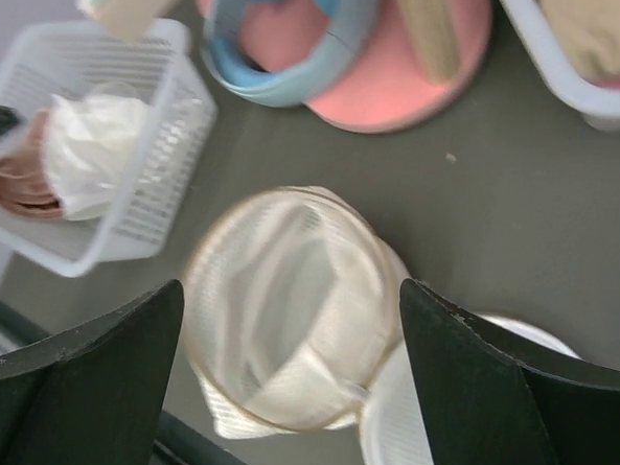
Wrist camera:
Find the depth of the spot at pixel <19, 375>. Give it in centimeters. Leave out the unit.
6.4
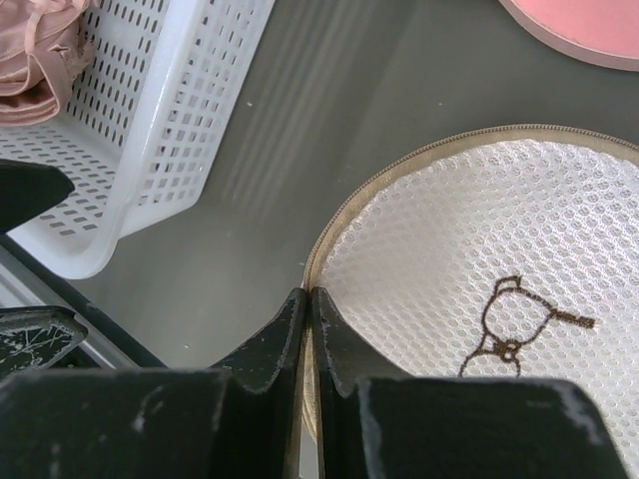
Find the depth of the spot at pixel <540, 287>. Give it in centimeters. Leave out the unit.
14.0
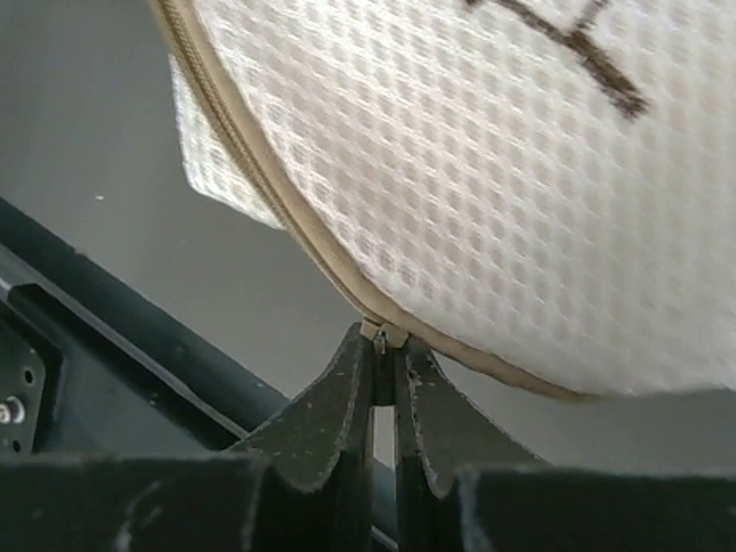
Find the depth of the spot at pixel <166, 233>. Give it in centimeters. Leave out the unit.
25.2
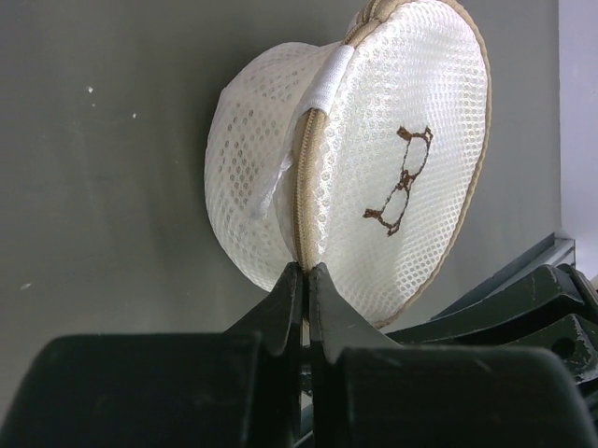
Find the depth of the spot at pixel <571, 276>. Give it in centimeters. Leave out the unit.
14.8
